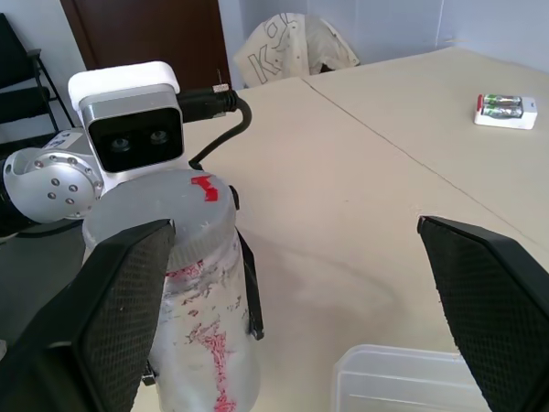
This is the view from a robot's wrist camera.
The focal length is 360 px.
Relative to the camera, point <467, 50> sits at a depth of 80.4 cm.
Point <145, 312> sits 8.0 cm from the camera.
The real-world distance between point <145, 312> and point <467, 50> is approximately 93.6 cm.
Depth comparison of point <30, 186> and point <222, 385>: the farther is point <30, 186>.
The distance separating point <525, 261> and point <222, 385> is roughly 13.0 cm.
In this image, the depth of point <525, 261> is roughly 7.0 cm.
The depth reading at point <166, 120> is 16.6 cm.
